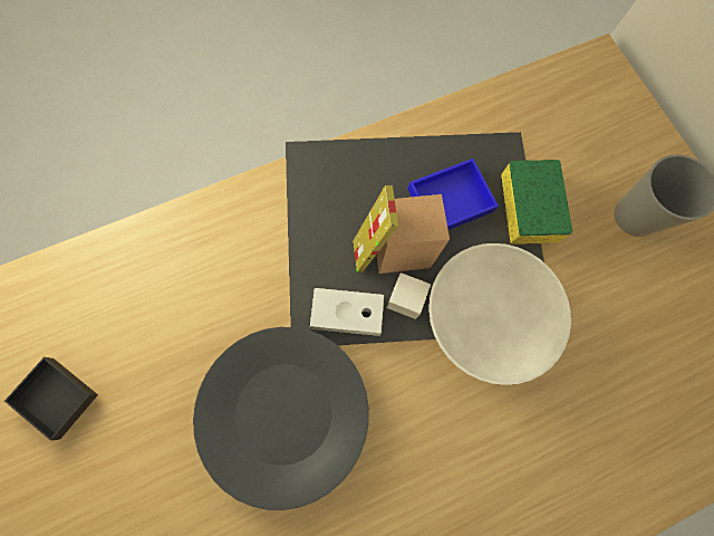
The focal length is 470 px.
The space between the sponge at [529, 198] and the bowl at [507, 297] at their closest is 3 centimeters.
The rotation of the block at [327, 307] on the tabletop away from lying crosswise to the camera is 5°.
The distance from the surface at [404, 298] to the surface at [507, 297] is 14 centimeters.
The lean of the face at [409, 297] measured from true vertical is 90°.
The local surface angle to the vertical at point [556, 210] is 90°.
